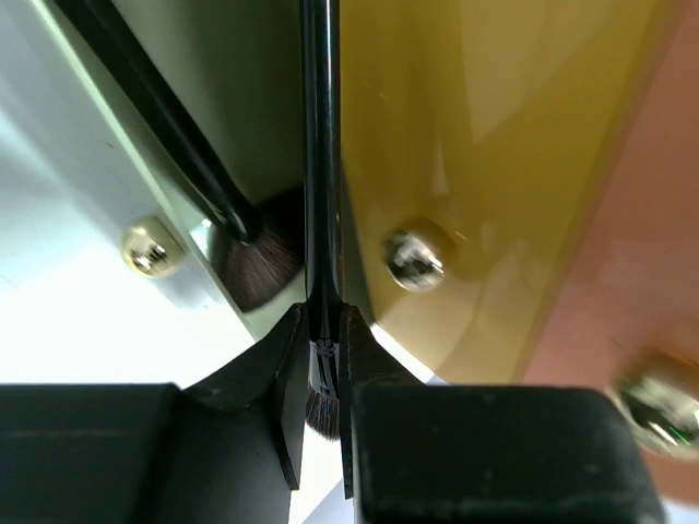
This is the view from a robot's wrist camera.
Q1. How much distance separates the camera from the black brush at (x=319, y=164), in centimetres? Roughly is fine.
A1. I'd estimate 11 centimetres.

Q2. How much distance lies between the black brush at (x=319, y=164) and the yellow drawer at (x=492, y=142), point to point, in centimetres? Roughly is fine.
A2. About 4 centimetres, straight-line.

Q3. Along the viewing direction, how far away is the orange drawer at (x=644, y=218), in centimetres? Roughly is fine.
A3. It's roughly 8 centimetres from the lens.

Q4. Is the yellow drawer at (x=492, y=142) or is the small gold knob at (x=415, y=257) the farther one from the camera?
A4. Farther: the small gold knob

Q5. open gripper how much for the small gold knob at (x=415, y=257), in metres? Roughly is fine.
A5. I'd estimate 0.02 metres.

